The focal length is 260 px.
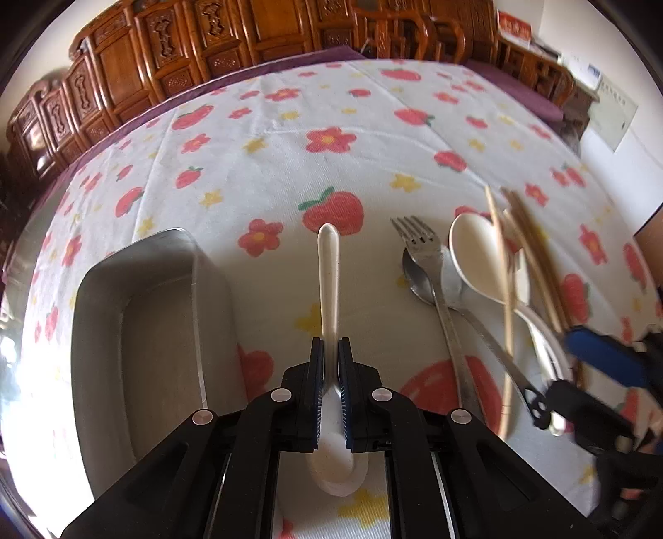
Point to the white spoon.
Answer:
(329, 265)

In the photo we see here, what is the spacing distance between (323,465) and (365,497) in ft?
0.121

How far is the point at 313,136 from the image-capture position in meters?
0.250

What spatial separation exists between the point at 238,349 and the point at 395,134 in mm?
264

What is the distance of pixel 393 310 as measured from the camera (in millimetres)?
162

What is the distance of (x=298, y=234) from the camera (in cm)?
19.2

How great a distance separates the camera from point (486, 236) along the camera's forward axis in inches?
6.24

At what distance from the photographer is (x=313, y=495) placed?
0.114 metres

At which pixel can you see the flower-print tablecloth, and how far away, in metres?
(265,137), 0.257 metres

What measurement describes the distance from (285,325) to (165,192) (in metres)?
0.218

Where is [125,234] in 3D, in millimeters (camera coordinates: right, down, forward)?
(-231, -54, 213)

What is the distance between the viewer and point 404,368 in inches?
5.74

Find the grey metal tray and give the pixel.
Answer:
[103,299]

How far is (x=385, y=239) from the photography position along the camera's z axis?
18.6 centimetres

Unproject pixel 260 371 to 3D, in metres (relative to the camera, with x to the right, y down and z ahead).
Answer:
(-0.045, 0.056, 0.150)

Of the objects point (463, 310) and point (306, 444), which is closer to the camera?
point (306, 444)

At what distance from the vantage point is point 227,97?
338 mm

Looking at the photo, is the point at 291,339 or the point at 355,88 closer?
the point at 291,339

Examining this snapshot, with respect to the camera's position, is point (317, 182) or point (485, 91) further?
point (485, 91)

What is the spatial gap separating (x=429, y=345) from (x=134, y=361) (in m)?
0.221
